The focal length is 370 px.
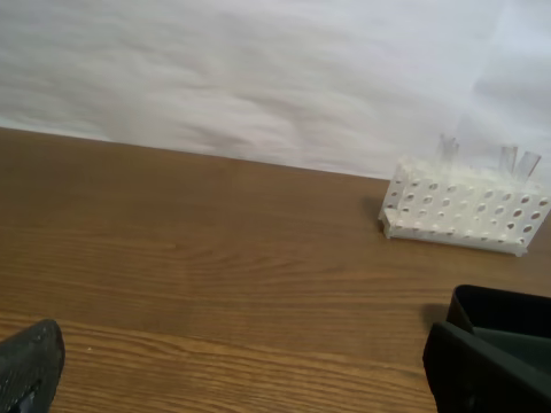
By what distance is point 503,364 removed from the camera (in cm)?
7.5

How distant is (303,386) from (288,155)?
418mm

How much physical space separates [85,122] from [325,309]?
0.506 meters

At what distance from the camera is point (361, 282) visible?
406mm

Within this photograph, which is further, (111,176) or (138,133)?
(138,133)

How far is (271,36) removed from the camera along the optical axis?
0.545 m

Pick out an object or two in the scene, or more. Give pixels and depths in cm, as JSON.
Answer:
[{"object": "rack", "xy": [467, 207], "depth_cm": 47.7}, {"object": "white backdrop", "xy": [225, 69], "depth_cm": 56.7}, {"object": "tray", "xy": [536, 333], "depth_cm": 37.4}]

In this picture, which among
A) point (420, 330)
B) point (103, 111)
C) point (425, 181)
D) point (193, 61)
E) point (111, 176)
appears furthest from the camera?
point (103, 111)

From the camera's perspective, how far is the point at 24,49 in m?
0.546

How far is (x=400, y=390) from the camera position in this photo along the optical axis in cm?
29.7

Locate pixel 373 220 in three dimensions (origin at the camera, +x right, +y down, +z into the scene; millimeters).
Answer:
(134, 20, 528)

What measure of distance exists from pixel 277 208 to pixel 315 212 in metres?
0.053

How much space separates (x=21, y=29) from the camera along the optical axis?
20.94 inches

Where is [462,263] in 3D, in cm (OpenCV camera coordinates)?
(22.4, 6.9, 47.1)

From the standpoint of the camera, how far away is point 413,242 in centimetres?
49.3

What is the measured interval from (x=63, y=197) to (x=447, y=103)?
1.878 ft

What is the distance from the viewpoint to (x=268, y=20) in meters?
0.534

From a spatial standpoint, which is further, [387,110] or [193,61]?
[387,110]
